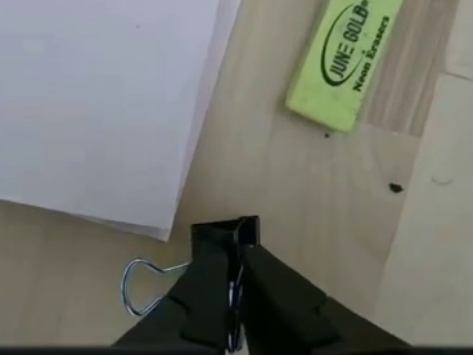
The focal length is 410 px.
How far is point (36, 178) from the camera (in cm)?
10.4
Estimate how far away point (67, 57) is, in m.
0.104
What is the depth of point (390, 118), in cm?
12.2
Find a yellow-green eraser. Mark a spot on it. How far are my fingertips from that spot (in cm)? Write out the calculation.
Where the fingertips would meet: at (228, 259), depth ≈ 10.9 cm
Yellow-green eraser: at (350, 44), depth ≈ 11.6 cm
Ahead = object depth − fingertip depth = 11.6 − 10.9 = 0.7 cm
Right of the fingertips ≈ 3.5 cm
Down from the fingertips ≈ -5.9 cm
Distance = √(ahead² + right² + down²) = √(0.7² + 3.5² + (-5.9)²) = 6.9 cm
